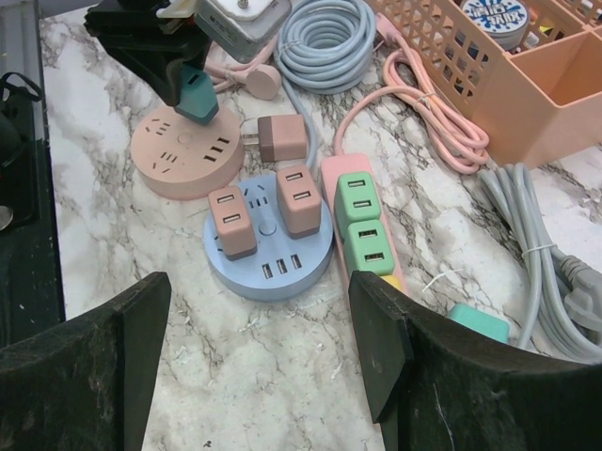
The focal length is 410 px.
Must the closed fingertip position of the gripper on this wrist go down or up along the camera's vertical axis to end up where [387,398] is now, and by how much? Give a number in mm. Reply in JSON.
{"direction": "down", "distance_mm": 25}

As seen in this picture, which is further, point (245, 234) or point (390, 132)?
point (390, 132)

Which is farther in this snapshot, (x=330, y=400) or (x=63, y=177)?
(x=63, y=177)

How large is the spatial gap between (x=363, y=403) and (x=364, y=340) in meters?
0.195

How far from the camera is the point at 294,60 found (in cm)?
43.3

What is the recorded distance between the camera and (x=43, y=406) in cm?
6.4

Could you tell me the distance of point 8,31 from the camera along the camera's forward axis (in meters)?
0.532

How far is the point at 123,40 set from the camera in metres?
0.283

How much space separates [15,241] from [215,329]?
220 millimetres

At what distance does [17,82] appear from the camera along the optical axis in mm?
477

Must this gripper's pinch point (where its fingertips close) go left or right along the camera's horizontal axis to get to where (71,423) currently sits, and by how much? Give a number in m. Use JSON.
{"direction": "left", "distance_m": 0.028}

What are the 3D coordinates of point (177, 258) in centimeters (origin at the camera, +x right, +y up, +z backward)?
(-11.1, -3.0, -35.8)

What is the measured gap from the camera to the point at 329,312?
0.331m

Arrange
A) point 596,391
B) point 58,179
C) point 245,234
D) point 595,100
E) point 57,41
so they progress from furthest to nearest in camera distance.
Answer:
point 57,41 → point 58,179 → point 595,100 → point 245,234 → point 596,391

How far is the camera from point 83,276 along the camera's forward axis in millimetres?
352

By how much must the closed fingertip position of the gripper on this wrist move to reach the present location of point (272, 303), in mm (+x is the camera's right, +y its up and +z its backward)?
(-9, -45, -187)

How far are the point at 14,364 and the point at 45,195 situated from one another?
0.397 m

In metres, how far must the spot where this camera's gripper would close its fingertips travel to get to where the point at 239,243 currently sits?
0.156

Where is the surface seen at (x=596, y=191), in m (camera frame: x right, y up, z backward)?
(0.268, 0.031, -0.381)

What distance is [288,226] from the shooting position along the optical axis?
319mm

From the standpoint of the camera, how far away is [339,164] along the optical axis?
1.208 ft

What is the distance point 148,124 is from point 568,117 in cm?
37.0

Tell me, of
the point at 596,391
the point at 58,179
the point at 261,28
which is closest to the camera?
the point at 596,391

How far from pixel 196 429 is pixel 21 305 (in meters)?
0.192

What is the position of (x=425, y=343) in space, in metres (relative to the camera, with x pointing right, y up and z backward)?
(0.025, -0.024, -0.083)

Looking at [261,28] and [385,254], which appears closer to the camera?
[261,28]

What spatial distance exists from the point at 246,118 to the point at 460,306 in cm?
28.1
